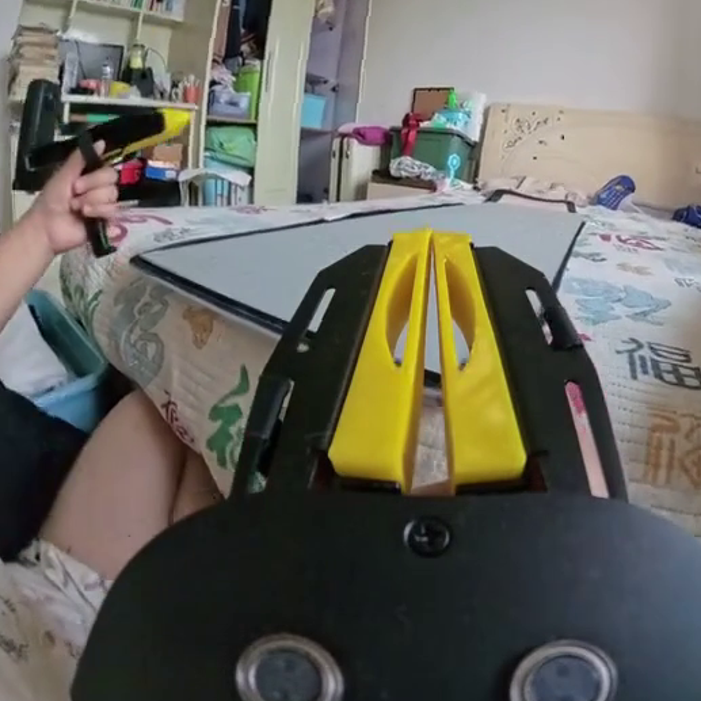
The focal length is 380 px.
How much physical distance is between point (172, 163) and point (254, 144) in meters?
0.95

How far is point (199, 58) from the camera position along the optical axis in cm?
295.7

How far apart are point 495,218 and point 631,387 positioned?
1276mm

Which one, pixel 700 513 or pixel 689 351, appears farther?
pixel 689 351

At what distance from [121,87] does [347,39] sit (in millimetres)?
2835

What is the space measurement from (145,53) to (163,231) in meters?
3.78

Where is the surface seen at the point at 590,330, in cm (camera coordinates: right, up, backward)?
(38.9, 1.6, -54.8)

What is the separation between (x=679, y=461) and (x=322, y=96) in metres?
5.09

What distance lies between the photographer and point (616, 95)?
2.33 meters

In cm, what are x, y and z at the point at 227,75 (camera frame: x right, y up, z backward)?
(-145.8, 272.8, -325.8)

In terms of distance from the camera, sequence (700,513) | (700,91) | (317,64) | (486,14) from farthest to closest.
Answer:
(317,64)
(486,14)
(700,91)
(700,513)

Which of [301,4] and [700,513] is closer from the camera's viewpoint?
[700,513]

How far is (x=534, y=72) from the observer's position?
2713 mm

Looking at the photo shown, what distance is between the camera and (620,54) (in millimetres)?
2126

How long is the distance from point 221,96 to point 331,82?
5.359 feet

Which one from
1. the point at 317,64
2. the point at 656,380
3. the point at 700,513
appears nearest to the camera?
the point at 700,513

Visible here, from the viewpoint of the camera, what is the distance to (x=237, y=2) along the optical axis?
2.85 metres

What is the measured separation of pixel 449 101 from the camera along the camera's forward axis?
3.20m

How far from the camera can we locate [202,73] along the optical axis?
299.4cm

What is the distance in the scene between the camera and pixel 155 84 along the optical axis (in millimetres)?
3023

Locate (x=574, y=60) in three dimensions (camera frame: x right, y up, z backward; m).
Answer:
(2.045, 2.652, -2.424)

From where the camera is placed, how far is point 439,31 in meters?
3.09

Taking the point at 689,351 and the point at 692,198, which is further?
the point at 692,198
